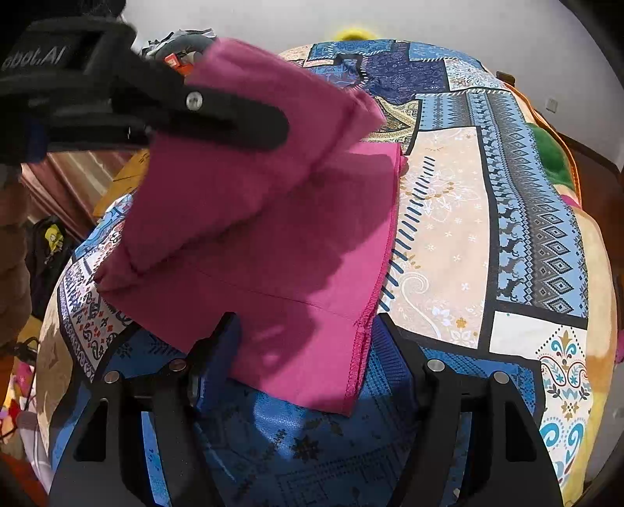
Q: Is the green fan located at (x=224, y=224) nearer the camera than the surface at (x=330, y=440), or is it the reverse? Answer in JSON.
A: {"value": null}
Q: Find the distance between the surface at (x=167, y=289) and the surface at (x=255, y=119). Report lengths in m. Answer in JSON.
A: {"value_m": 0.100}
Q: Can you see the patchwork bedspread? Answer in JSON.
A: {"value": true}
